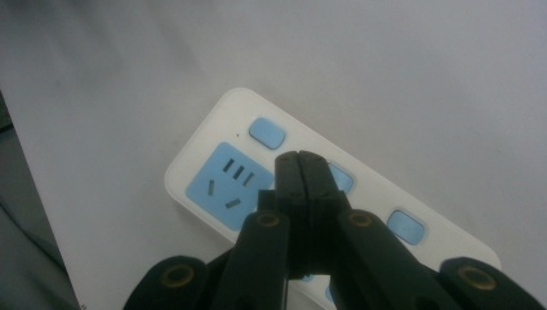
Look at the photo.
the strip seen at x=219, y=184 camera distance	14.1 cm.
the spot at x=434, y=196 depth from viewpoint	17.0 cm.
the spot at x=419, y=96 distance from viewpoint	18.0 cm.
